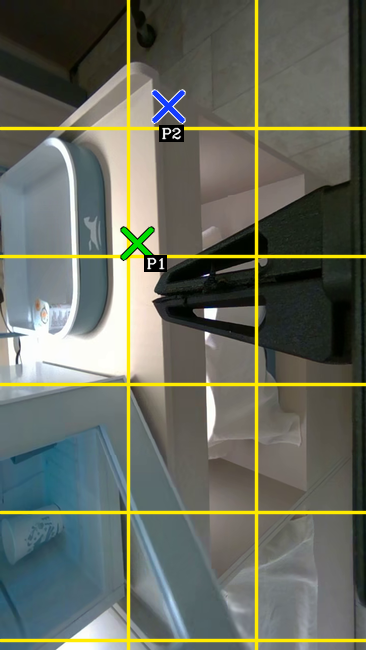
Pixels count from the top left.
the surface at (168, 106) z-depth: 49.5 cm
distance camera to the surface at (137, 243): 51.1 cm
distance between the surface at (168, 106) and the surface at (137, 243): 21.1 cm
